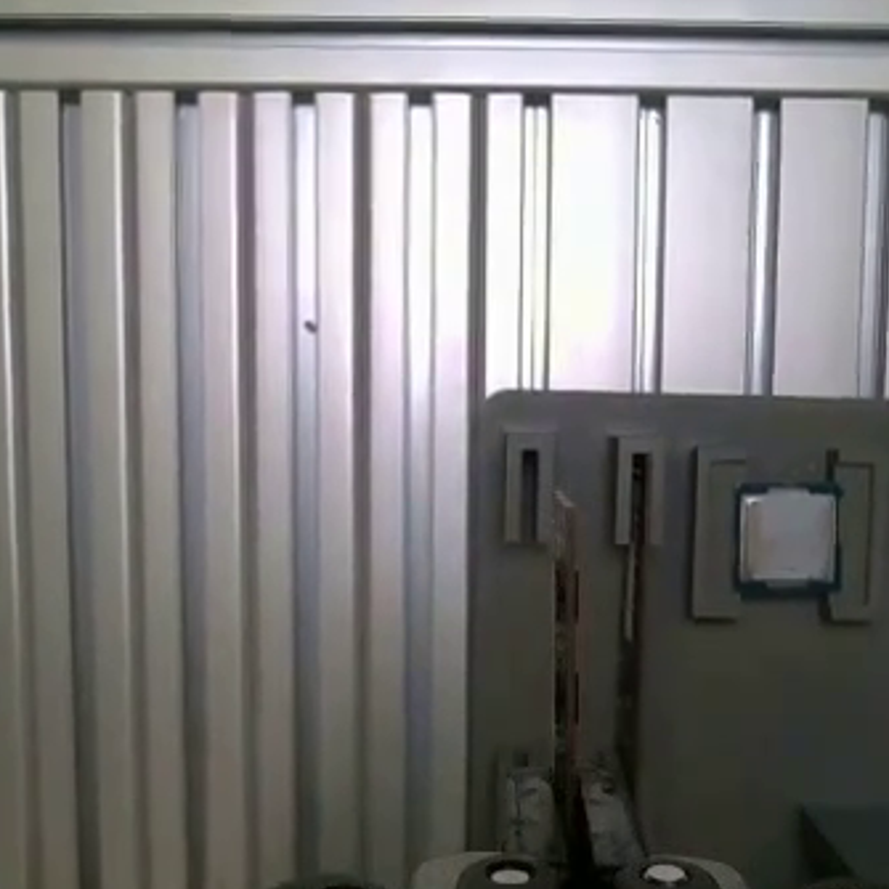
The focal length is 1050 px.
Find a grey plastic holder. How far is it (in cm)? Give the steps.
Location: (778, 701)
Edge pixels: (763, 869), (776, 399)
Size in pixels = sqrt((776 - 763)^2 + (869 - 399)^2) = 470 px
Physical size: about 16.5 cm
Depth = focal length * physical size / size in pixels = 1050 * 16.5 / 470 = 36.9 cm
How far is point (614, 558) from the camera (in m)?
0.359
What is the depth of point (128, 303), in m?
0.362
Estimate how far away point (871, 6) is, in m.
0.349
